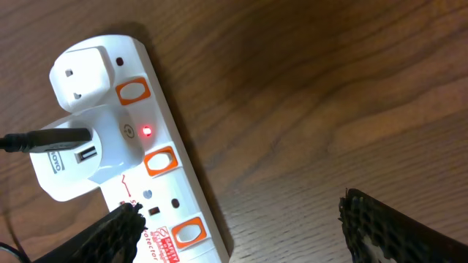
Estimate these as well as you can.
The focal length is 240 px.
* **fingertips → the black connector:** 9.6 cm
